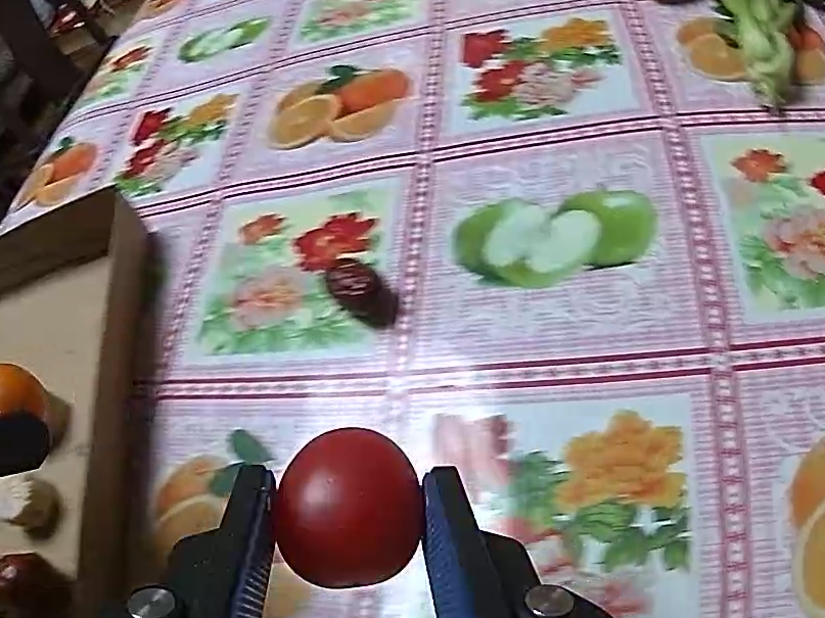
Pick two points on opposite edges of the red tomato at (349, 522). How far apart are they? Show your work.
Physical size ≈ 3.2 cm
Edge pixels: (349, 428), (349, 588)
Apparent size = 588 - 428 = 160 px
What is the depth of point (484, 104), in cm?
31.2
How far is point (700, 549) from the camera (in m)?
0.166
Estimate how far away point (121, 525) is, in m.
0.253
